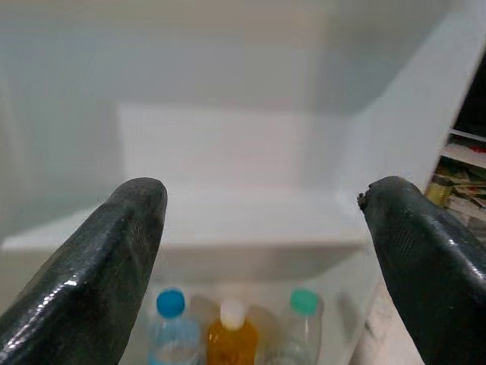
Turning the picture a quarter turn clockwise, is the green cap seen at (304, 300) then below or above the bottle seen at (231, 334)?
below

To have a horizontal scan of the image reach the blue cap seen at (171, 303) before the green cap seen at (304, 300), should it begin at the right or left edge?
left

